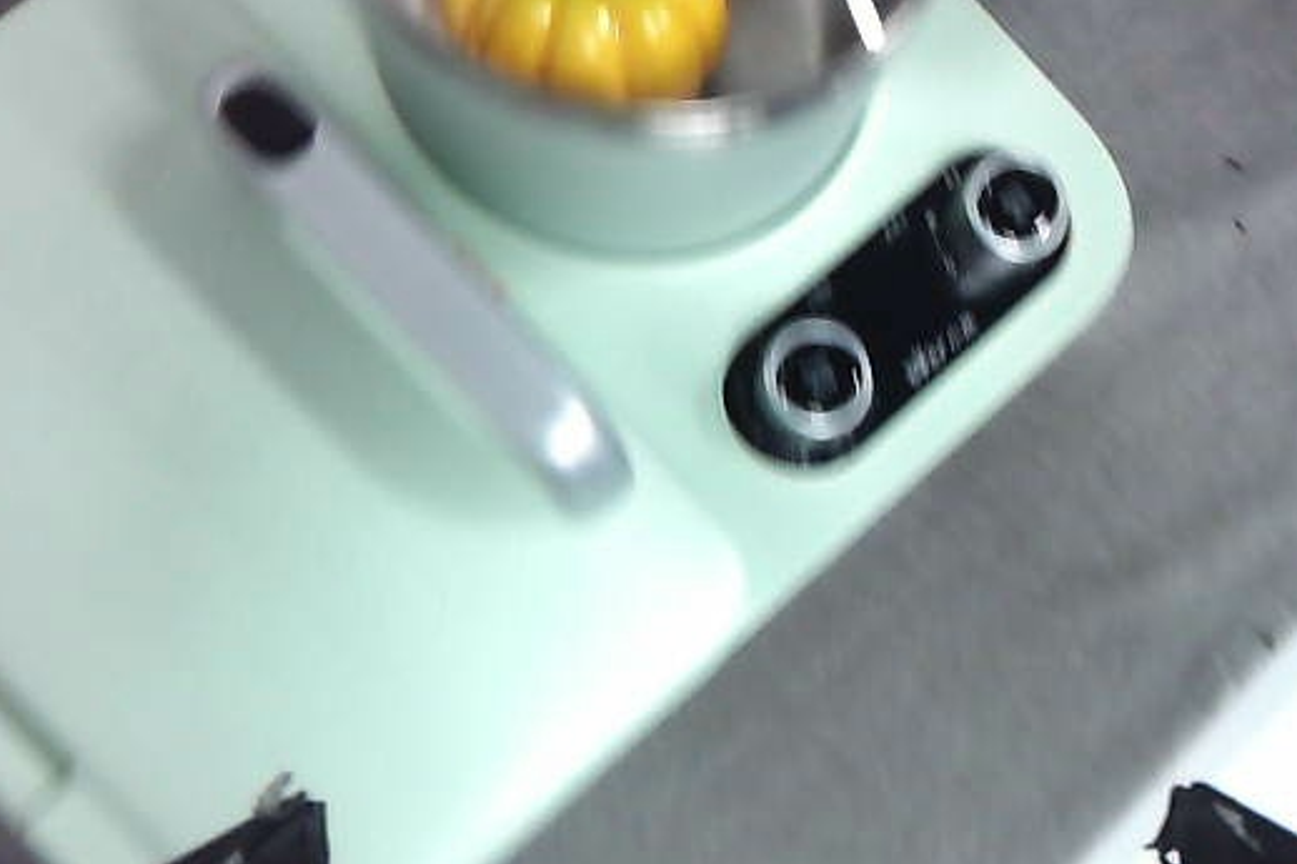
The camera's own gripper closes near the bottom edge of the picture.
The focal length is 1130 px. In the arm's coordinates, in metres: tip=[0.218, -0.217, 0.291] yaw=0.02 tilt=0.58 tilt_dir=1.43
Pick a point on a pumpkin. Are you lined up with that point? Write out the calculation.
Pumpkin: pixel (612, 26)
Going straight down, the gripper lands at: (670, 804)
Gap right in the image ≈ -0.021 m
Gap up in the image ≈ 0.202 m
Image right, in the arm's axes = (cos(yaw), sin(yaw)) = (cos(0.02), sin(0.02)) = (1.000, 0.020)
Image up, in the arm's axes = (-sin(yaw), cos(yaw)) = (-0.020, 1.000)
Move = gap right · image right + gap up · image up = -0.021 · (1.000, 0.020) + 0.202 · (-0.020, 1.000) = (-0.025, 0.202) m
Target = tip + move = (0.218, -0.217) + (-0.025, 0.202) = (0.193, -0.015) m
Distance to move = √((-0.025)² + 0.202²) = 0.204 m
Lined up (within 0.02 m)? 0.204 ≥ 0.02, so no
